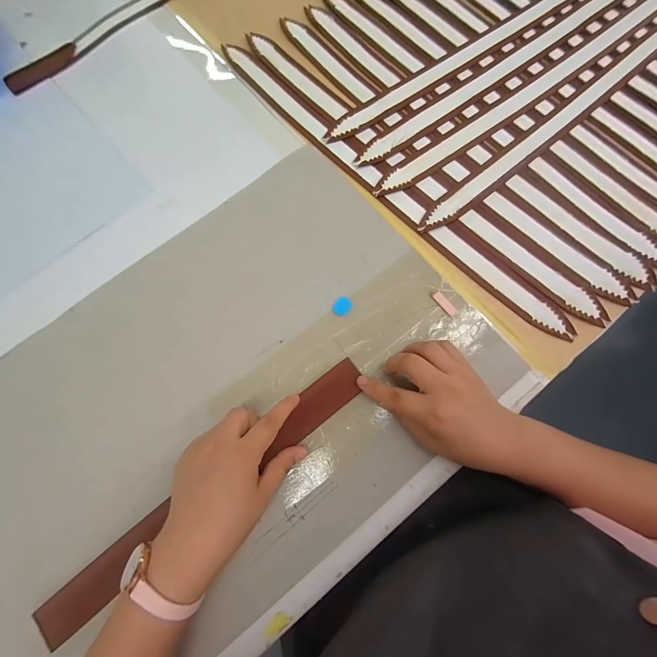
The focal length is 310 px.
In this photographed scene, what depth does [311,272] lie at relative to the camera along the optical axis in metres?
0.35

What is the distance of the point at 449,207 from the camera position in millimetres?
360

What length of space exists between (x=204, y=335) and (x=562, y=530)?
1.127 feet

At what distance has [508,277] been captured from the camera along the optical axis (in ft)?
1.12

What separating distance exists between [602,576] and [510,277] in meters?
0.26

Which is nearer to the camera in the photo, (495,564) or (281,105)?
(495,564)

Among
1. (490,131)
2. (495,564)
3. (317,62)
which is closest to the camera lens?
(495,564)

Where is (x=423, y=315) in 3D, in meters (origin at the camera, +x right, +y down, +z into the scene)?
(0.102, -0.014, 0.337)

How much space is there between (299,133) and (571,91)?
1.161ft

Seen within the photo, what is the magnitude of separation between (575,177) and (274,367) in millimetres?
414

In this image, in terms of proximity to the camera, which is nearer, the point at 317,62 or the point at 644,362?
the point at 317,62

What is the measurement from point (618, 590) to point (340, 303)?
0.28 meters

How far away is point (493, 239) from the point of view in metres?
0.35

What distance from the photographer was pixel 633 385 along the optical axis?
4.553 feet

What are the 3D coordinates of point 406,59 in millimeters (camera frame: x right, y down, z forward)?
(105, -363, 425)

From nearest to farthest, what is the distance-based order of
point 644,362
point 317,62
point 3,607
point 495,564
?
1. point 495,564
2. point 3,607
3. point 317,62
4. point 644,362

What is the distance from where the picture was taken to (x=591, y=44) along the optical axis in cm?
42.1

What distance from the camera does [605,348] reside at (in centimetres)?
148.0

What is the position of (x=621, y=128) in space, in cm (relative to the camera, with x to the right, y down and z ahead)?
(36.3, -24.8, 39.0)

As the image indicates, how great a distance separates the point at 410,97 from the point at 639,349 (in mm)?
1635

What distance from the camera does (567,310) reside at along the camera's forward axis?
330 mm

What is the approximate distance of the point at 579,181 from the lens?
1.215 feet
